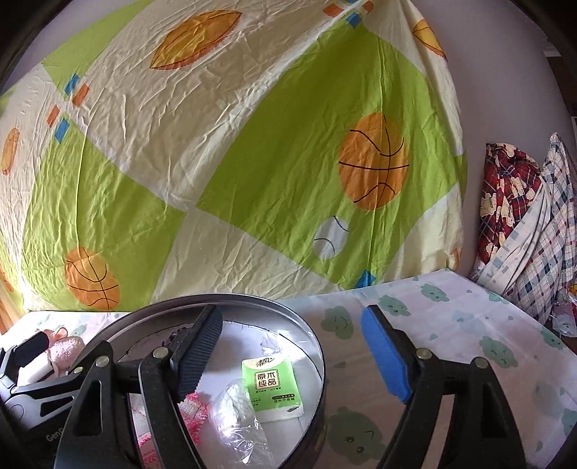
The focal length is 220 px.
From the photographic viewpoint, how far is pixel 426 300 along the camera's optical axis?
0.315 metres

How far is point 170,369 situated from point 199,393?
0.171 meters

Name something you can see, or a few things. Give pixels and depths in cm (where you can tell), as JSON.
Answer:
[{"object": "clear plastic wrap", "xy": [234, 414]}, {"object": "tissue pack", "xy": [272, 382], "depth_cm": 17.2}]

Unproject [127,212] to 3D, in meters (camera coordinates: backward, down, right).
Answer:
(-0.270, -0.055, -0.253)

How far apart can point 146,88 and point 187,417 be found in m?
0.421

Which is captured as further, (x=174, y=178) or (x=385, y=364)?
(x=174, y=178)

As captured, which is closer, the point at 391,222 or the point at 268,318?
the point at 268,318

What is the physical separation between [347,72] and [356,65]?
27 millimetres

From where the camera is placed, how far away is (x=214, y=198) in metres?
0.306

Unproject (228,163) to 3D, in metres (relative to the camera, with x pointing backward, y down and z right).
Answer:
(-0.288, -0.120, -0.088)

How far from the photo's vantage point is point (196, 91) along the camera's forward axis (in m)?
0.238

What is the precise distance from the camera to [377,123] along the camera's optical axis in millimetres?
305

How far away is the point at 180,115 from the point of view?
0.246 meters

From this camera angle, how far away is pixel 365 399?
172 millimetres

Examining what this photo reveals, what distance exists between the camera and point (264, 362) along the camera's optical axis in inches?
7.78

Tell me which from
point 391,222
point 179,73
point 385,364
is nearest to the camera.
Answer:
point 385,364

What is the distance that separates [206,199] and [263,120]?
141 mm

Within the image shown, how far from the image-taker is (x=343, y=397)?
179 mm
